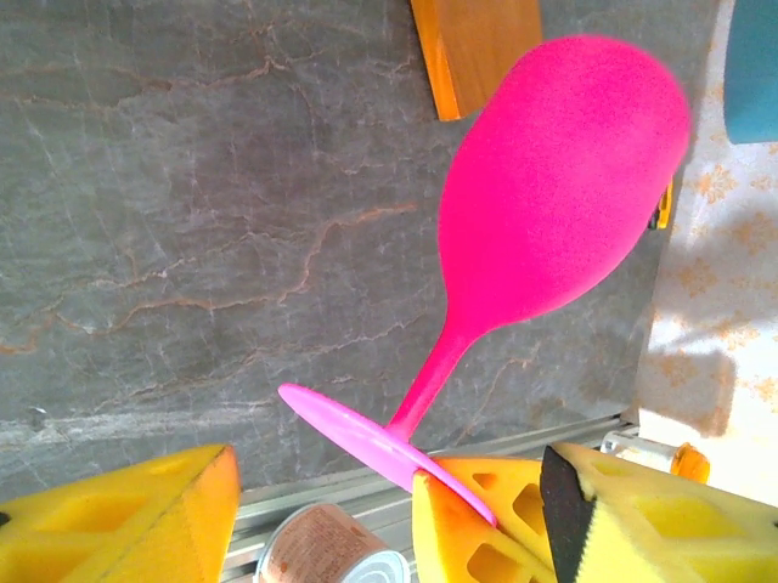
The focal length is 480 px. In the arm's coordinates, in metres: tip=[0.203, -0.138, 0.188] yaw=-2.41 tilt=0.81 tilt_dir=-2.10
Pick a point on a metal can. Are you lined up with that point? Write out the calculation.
Metal can: at (322, 547)
Spot straight below the gripper: (118, 311)
Error right in the image ≈ 0.078 m
Error up in the image ≈ -0.154 m
Image right, in the arm's axes = (cos(yaw), sin(yaw)) = (cos(-2.41), sin(-2.41)) = (-0.744, -0.668)
Image up, in the arm's axes = (-sin(yaw), cos(yaw)) = (0.668, -0.744)
Move = error right · image right + error up · image up = 0.078 · (-0.744, -0.668) + (-0.154) · (0.668, -0.744) = (-0.161, 0.062) m
Target = tip + move = (0.203, -0.138) + (-0.161, 0.062) = (0.042, -0.076) m
Distance to move = √((-0.161)² + 0.062²) = 0.173 m
Lined up (within 0.02 m)? 0.173 ≥ 0.02, so no
